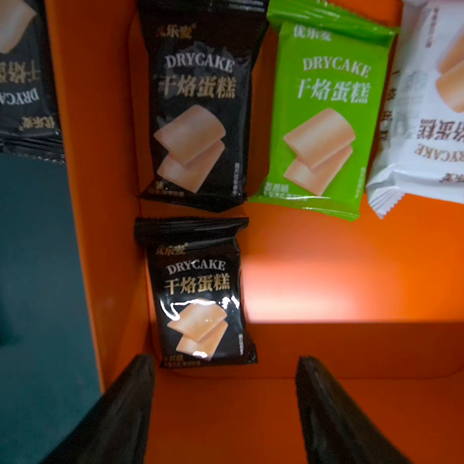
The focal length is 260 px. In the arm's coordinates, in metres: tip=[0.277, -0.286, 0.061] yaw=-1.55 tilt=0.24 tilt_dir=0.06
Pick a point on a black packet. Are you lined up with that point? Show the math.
Black packet: at (196, 104)
Going straight down, the gripper lands at: (227, 322)
Error right in the image ~ -0.011 m
Error up in the image ~ 0.091 m
Image right, in the arm's axes = (cos(yaw), sin(yaw)) = (cos(-1.55), sin(-1.55)) = (0.021, -1.000)
Image up, in the arm's axes = (-sin(yaw), cos(yaw)) = (1.000, 0.021)
Move = error right * image right + error up * image up = -0.011 * (0.021, -1.000) + 0.091 * (1.000, 0.021) = (0.091, 0.013) m
New position = tip + move = (0.277, -0.286) + (0.091, 0.013) = (0.368, -0.273) m
Length of the move = sqrt(0.091**2 + 0.013**2) = 0.092 m
Lined up (within 0.02 m)? 0.092 >= 0.02, so no
